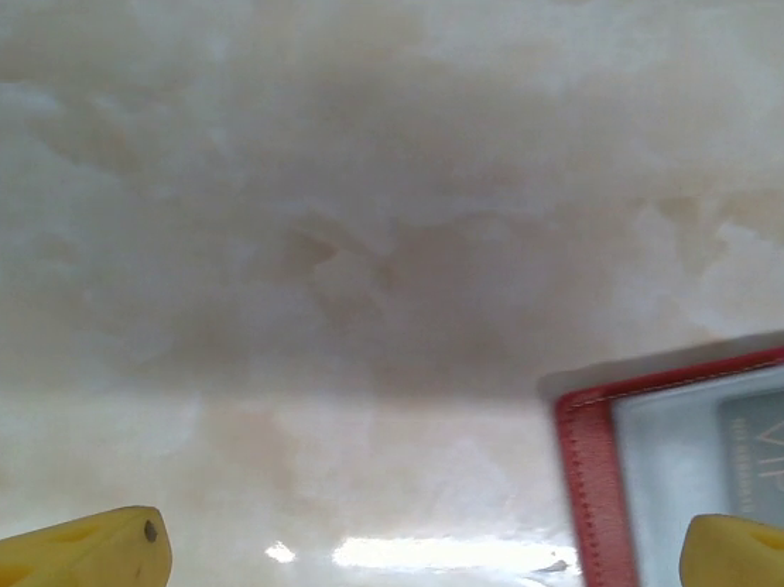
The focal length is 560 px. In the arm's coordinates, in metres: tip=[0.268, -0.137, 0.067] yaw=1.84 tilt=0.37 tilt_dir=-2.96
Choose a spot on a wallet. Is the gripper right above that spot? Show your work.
Wallet: pixel (767, 436)
Where the gripper would land: (418, 444)
Error right in the picture ~ 0.090 m
Error up in the picture ~ 0.004 m
Picture right, in the arm's axes = (cos(yaw), sin(yaw)) = (cos(1.84), sin(1.84)) = (-0.266, 0.964)
Picture up, in the arm's axes = (-sin(yaw), cos(yaw)) = (-0.964, -0.266)
Move = error right * picture right + error up * picture up = 0.090 * (-0.266, 0.964) + 0.004 * (-0.964, -0.266) = (-0.028, 0.086) m
New position = tip + move = (0.268, -0.137) + (-0.028, 0.086) = (0.240, -0.051) m
Length of the move = sqrt((-0.028)**2 + 0.086**2) = 0.090 m
Lined up (within 0.02 m)? 0.090 >= 0.02, so no
